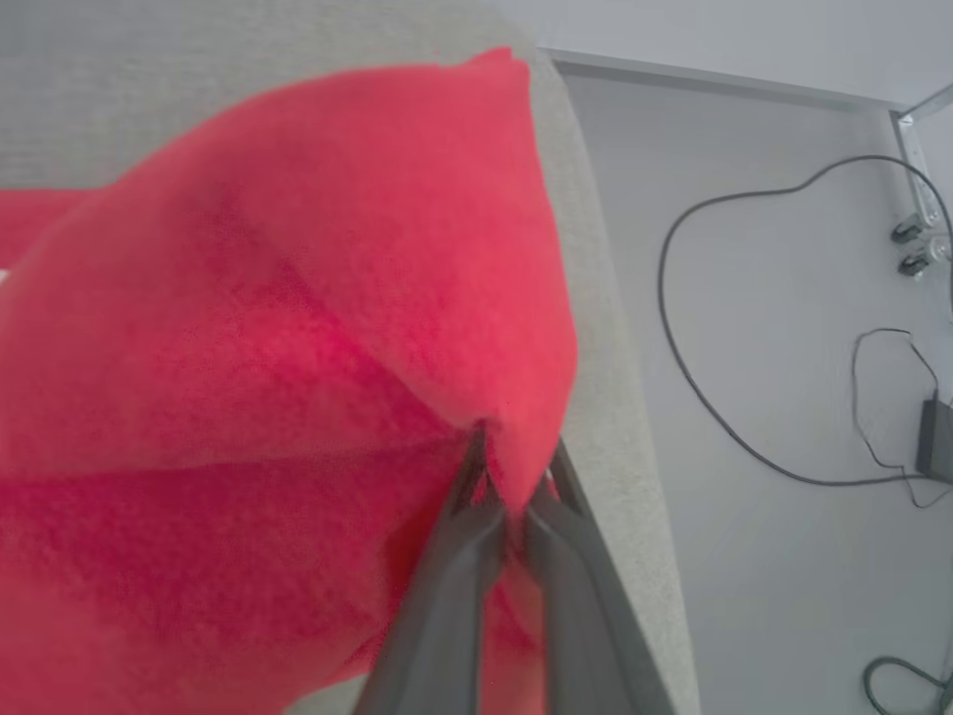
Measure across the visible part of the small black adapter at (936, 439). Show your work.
Physical size ≈ 10.8 cm
Edge pixels: (936, 478), (937, 400)
Size in the image = sqrt((937 - 936)^2 + (478 - 400)^2) = 78 px
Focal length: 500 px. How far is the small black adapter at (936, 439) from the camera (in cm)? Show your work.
Depth = focal length * physical size / size in the image = 500 * 10.8 / 78 = 69.2 cm
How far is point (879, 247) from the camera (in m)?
0.706
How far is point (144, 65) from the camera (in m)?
0.211
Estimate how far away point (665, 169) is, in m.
0.633
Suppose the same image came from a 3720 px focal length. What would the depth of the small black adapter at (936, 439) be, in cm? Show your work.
Depth = focal length * physical size / size in the image = 3720 * 10.8 / 78 = 515.1 cm
